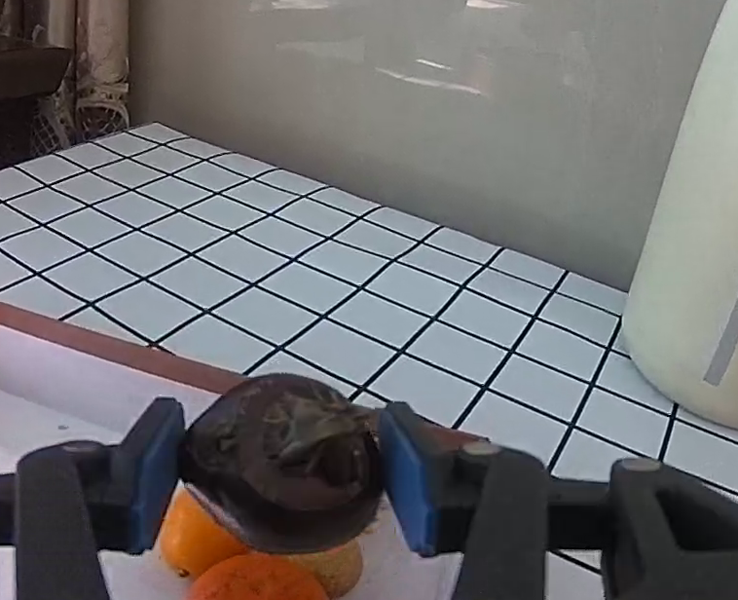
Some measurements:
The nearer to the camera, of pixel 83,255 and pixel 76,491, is pixel 76,491.
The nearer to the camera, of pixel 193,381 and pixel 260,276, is pixel 193,381.
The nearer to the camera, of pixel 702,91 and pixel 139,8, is pixel 702,91.
